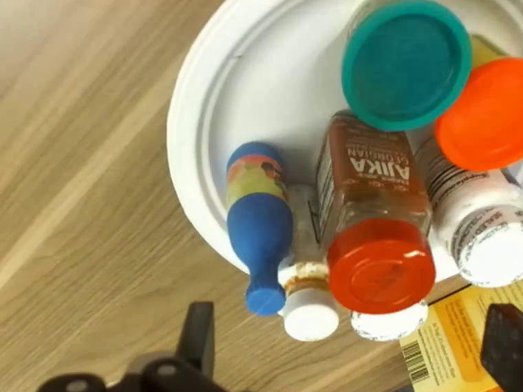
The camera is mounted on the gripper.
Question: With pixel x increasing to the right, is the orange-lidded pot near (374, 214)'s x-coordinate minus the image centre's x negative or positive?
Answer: positive

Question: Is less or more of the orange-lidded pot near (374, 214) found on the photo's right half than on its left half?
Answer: more

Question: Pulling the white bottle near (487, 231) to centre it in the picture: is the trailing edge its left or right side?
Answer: right

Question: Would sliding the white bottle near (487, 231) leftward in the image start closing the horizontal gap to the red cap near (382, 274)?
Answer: yes

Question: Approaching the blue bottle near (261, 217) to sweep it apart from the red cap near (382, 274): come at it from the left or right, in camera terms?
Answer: right

